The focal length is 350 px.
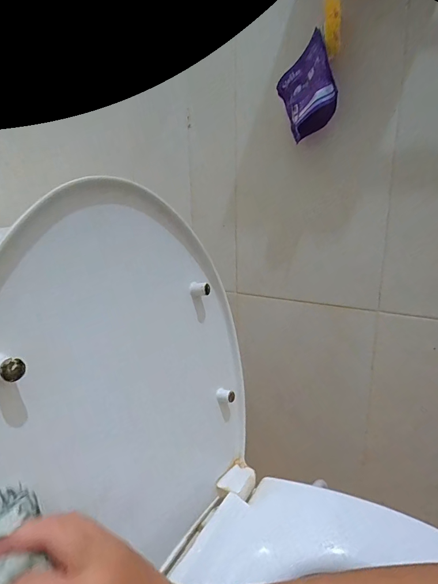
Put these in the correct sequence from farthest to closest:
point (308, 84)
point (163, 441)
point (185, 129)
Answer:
point (185, 129)
point (308, 84)
point (163, 441)

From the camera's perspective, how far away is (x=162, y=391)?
0.42m

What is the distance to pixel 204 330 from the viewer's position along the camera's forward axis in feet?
1.52

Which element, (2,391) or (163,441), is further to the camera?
(163,441)

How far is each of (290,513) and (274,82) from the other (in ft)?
2.26

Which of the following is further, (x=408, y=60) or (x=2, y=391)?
(x=408, y=60)

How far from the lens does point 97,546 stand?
8.90 inches

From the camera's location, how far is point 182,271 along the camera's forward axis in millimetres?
428

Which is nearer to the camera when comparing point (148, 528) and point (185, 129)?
point (148, 528)

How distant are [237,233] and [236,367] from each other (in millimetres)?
349

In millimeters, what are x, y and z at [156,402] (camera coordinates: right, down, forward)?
(-73, 129, 412)

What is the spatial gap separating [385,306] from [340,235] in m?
0.15

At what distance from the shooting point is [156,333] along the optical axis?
41.7 centimetres

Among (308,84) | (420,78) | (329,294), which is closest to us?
(420,78)

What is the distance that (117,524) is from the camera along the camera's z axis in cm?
34.0

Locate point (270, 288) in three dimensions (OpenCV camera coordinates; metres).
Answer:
(0.110, -0.007, 0.762)

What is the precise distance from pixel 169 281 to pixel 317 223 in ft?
1.22

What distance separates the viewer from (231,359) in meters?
0.50

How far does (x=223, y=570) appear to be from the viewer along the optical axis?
381 millimetres

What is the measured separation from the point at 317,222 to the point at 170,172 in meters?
0.35

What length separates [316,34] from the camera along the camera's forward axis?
1.841 ft

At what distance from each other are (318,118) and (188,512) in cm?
60.6

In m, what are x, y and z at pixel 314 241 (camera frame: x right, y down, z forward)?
(0.183, -0.097, 0.679)
